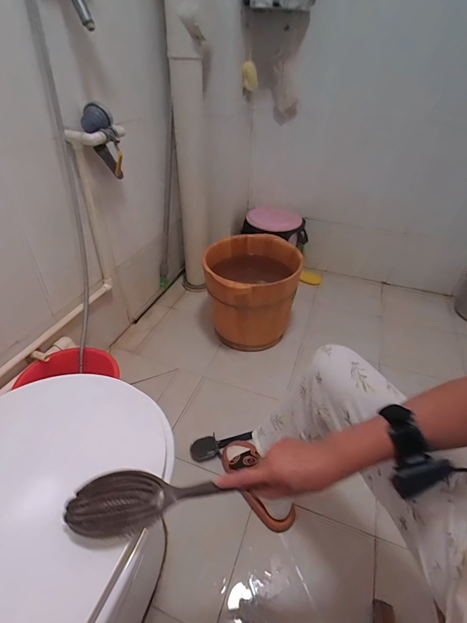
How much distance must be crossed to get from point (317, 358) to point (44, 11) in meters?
0.949

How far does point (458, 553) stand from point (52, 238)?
1041 mm

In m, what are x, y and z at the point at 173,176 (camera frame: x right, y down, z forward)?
(-0.255, -0.575, 1.361)

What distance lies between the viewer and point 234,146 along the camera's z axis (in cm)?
150.4

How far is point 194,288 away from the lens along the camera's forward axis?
1558mm

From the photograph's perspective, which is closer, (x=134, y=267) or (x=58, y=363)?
(x=58, y=363)

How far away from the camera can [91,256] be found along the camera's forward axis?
1.017m

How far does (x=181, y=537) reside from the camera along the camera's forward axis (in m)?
0.722

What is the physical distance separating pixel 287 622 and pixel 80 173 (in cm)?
117.8

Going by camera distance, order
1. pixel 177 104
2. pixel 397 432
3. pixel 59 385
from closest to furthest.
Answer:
pixel 397 432
pixel 59 385
pixel 177 104

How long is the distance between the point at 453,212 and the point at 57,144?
1.382m

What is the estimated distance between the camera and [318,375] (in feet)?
1.882

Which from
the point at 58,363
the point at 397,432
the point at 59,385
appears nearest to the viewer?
the point at 397,432

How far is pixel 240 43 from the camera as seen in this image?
1.132 metres

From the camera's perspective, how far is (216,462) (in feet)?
2.904

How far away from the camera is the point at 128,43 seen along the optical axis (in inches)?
40.47

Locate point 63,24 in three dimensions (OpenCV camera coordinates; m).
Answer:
(-0.405, -0.684, 0.761)

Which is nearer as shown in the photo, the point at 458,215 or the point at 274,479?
the point at 274,479

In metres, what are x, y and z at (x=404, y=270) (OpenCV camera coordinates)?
(0.911, -0.215, 1.700)

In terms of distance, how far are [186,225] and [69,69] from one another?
2.248ft

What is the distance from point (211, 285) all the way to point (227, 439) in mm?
489

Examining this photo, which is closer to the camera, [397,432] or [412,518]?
[397,432]

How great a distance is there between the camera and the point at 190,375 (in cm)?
113.0
